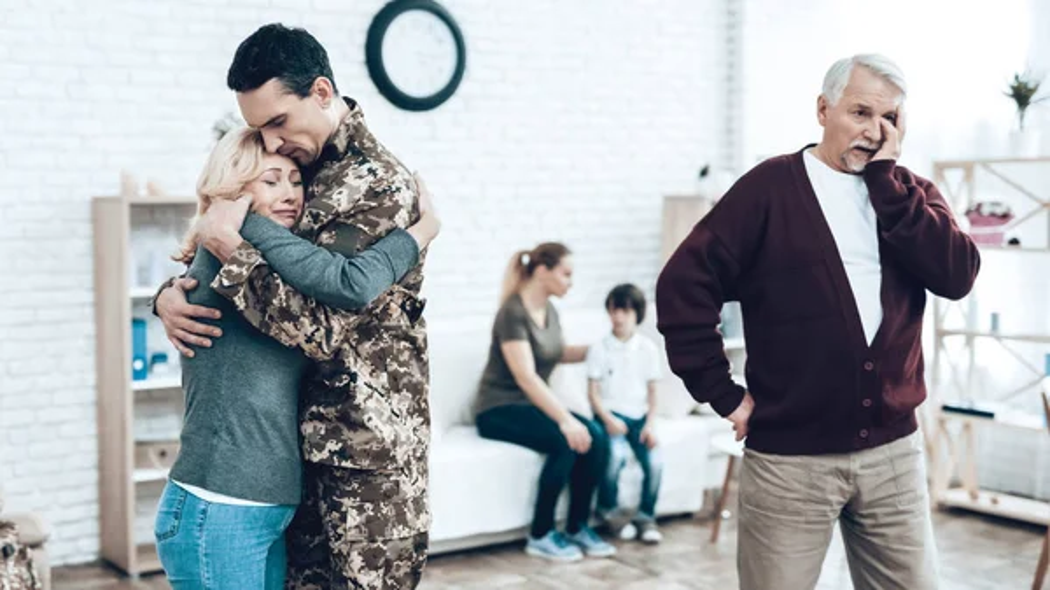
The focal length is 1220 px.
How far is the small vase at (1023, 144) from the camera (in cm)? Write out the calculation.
Opposite edges: (1009, 143), (1040, 143)
Physical size ~ 12.5 cm
Size in the image = 1040 - 1009 = 31 px
Distance from the camera = focal length * physical size / size in the image = 1220 * 12.5 / 31 = 491.9 cm
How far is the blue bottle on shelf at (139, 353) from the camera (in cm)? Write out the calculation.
Opposite edges: (139, 317), (140, 380)
Physical size ~ 23.6 cm
Size in the image = sqrt((140 - 139)**2 + (380 - 317)**2) = 63 px
Distance from the camera = focal length * physical size / size in the image = 1220 * 23.6 / 63 = 457.0 cm
